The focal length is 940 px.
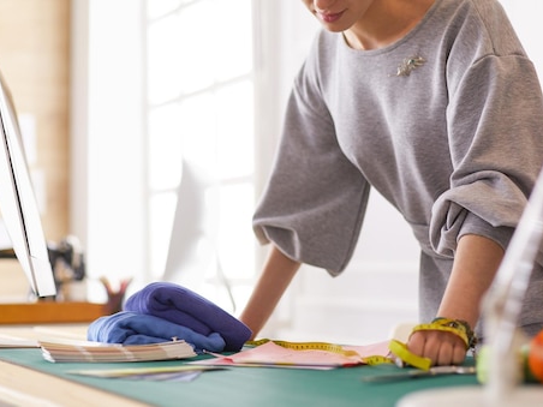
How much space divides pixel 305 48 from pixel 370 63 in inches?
65.3

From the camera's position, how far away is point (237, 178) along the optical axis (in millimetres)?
3592

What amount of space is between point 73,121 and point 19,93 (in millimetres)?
328

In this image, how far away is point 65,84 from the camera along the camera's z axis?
526cm

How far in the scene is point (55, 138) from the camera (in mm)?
5216

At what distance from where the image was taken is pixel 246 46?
3587 mm

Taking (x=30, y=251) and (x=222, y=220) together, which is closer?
(x=30, y=251)

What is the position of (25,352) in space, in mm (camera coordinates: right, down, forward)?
(-323, 196, 1230)

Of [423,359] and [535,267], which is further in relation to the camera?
[535,267]

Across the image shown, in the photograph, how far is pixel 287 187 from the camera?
5.44 feet

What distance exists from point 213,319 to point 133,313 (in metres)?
0.11

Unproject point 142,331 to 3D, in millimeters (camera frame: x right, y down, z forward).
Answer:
(-164, 163, 1189)

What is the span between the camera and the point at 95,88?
4991 mm

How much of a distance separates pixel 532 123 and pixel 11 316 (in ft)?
6.44

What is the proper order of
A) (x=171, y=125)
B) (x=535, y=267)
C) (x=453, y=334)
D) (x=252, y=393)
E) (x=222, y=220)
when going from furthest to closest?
(x=171, y=125), (x=222, y=220), (x=535, y=267), (x=453, y=334), (x=252, y=393)

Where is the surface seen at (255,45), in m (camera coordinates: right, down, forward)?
(-0.06, -0.57, 3.39)

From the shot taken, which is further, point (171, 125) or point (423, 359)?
point (171, 125)

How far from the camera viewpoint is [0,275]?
16.2 ft

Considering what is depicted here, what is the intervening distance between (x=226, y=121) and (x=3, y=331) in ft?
6.71

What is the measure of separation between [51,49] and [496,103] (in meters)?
4.35

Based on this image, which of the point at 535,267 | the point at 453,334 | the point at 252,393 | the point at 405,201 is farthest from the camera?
the point at 405,201

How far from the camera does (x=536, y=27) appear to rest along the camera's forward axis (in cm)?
213

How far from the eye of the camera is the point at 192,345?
1.17 metres
